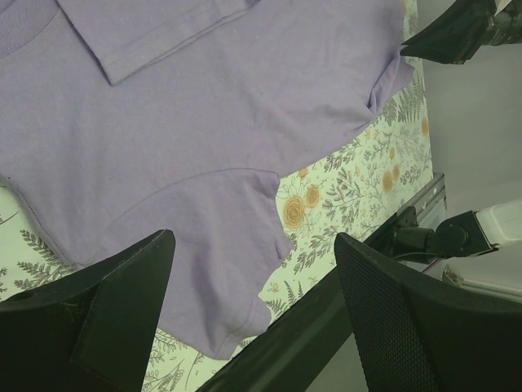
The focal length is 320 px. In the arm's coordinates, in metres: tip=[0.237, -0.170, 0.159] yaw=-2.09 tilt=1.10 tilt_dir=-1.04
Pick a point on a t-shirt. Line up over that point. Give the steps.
T-shirt: at (126, 144)
Going straight down, the gripper lands at: (126, 222)
Offset right in the image ≈ -0.002 m
Offset up in the image ≈ 0.060 m
Image right, in the arm's axes = (cos(yaw), sin(yaw)) = (cos(-2.09), sin(-2.09)) = (-0.496, -0.868)
Image up, in the arm's axes = (-sin(yaw), cos(yaw)) = (0.868, -0.496)
Move = offset right × image right + offset up × image up = -0.002 × (-0.496, -0.868) + 0.060 × (0.868, -0.496) = (0.053, -0.028) m
Goal = tip + move = (0.237, -0.170) + (0.053, -0.028) = (0.290, -0.198) m
Distance to move = √(0.053² + (-0.028)²) = 0.060 m
Lined up before moving (within 0.02 m)? 0.060 ≥ 0.02, so no
